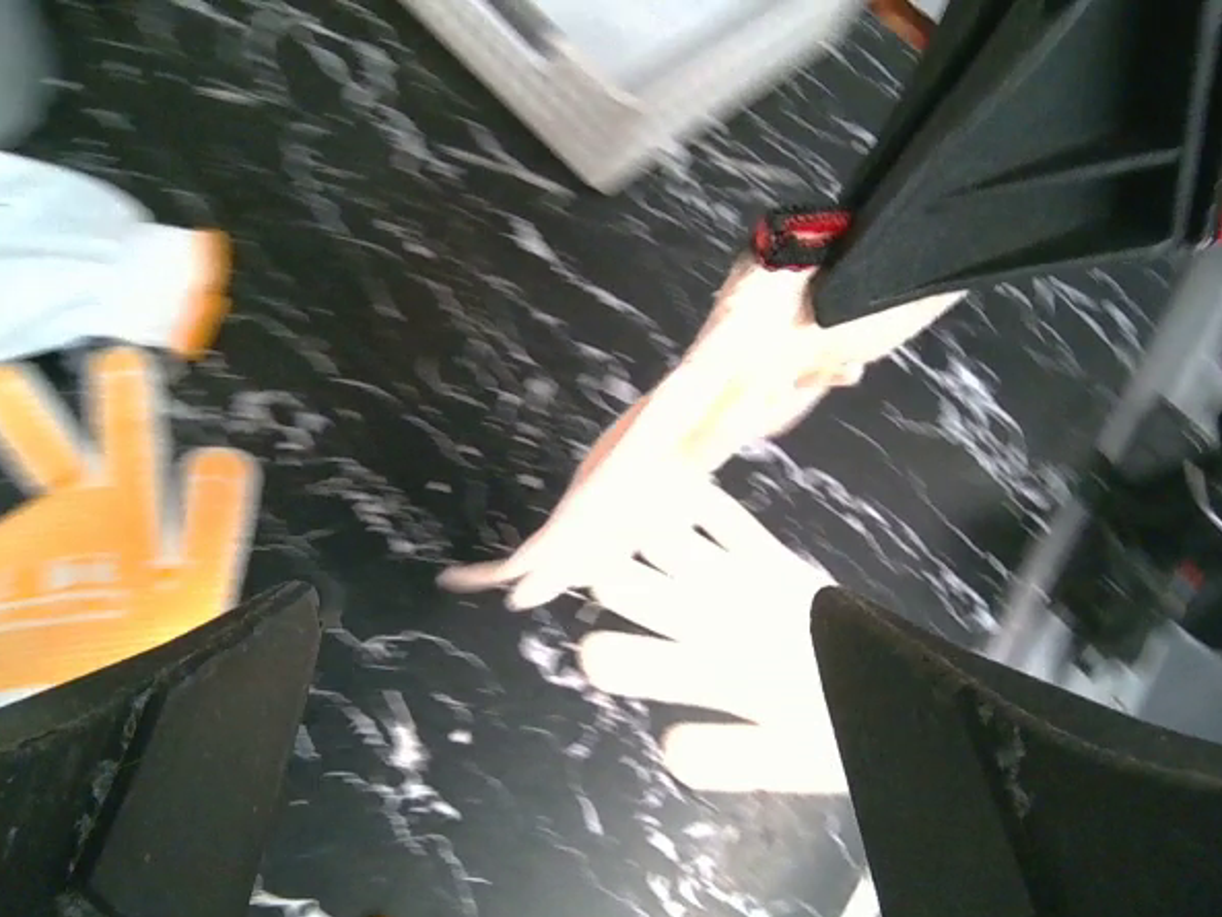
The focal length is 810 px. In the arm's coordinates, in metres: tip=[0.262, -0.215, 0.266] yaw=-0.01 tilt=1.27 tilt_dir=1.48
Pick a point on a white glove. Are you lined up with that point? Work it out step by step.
White glove: pixel (728, 596)
Going straight down, the gripper lands at: (431, 743)
Gap right in the picture ≈ 0.151 m
Gap up in the picture ≈ 0.079 m
Picture right, in the arm's axes = (cos(yaw), sin(yaw)) = (cos(-0.01), sin(-0.01)) = (1.000, -0.010)
Picture up, in the arm's axes = (-sin(yaw), cos(yaw)) = (0.010, 1.000)
Move = gap right × picture right + gap up × picture up = 0.151 × (1.000, -0.010) + 0.079 × (0.010, 1.000) = (0.152, 0.077) m
Target = tip + move = (0.262, -0.215) + (0.152, 0.077) = (0.414, -0.138) m
Length of the move = √(0.152² + 0.077²) = 0.170 m
Lined up (within 0.02 m)? 0.170 ≥ 0.02, so no
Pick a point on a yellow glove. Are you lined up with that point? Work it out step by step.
Yellow glove: pixel (104, 567)
Going straight down, the gripper lands at: (431, 743)
Gap right in the picture ≈ -0.150 m
Gap up in the picture ≈ 0.067 m
Picture right, in the arm's axes = (cos(yaw), sin(yaw)) = (cos(-0.01), sin(-0.01)) = (1.000, -0.010)
Picture up, in the arm's axes = (-sin(yaw), cos(yaw)) = (0.010, 1.000)
Move = gap right × picture right + gap up × picture up = -0.150 × (1.000, -0.010) + 0.067 × (0.010, 1.000) = (-0.149, 0.069) m
Target = tip + move = (0.262, -0.215) + (-0.149, 0.069) = (0.113, -0.146) m
Length of the move = √((-0.149)² + 0.069²) = 0.164 m
Lined up (within 0.02 m)? 0.164 ≥ 0.02, so no
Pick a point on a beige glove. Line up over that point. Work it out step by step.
Beige glove: pixel (759, 365)
Going straight down, the gripper lands at: (431, 743)
Gap right in the picture ≈ 0.060 m
Gap up in the picture ≈ 0.076 m
Picture right, in the arm's axes = (cos(yaw), sin(yaw)) = (cos(-0.01), sin(-0.01)) = (1.000, -0.010)
Picture up, in the arm's axes = (-sin(yaw), cos(yaw)) = (0.010, 1.000)
Move = gap right × picture right + gap up × picture up = 0.060 × (1.000, -0.010) + 0.076 × (0.010, 1.000) = (0.061, 0.075) m
Target = tip + move = (0.262, -0.215) + (0.061, 0.075) = (0.323, -0.140) m
Length of the move = √(0.061² + 0.075²) = 0.097 m
Lined up already (within 0.02 m)? 0.097 ≥ 0.02, so no
